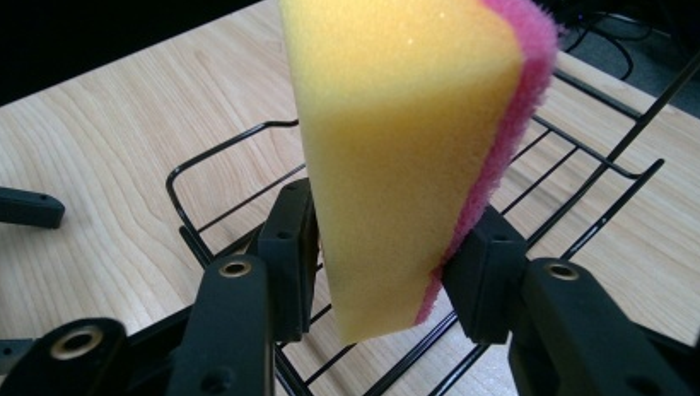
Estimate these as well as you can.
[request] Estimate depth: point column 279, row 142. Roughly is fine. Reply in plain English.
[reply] The depth of point column 279, row 142 is 26 cm.
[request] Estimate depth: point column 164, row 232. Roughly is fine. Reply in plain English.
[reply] The depth of point column 164, row 232 is 22 cm.
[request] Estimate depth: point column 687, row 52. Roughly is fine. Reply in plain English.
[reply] The depth of point column 687, row 52 is 115 cm.
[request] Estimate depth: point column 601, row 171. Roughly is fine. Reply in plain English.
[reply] The depth of point column 601, row 171 is 20 cm.
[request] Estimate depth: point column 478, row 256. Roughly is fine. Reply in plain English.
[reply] The depth of point column 478, row 256 is 8 cm.
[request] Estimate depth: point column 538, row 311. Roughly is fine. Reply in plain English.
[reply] The depth of point column 538, row 311 is 6 cm.
